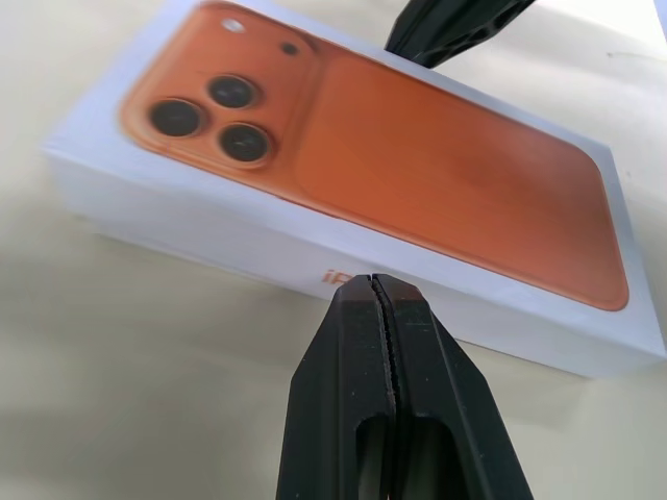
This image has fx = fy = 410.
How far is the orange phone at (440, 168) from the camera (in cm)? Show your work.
True size ≈ 15.0 cm
Edge pixels: (153, 63), (613, 231)
Apparent size = √((613 − 153)² + (231 − 63)²) = 490 px
Depth = focal length × true size ÷ apparent size = 410 × 15.0 ÷ 490 = 12.6 cm
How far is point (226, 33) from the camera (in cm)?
12.5
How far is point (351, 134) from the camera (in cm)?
11.9
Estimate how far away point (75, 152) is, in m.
0.093
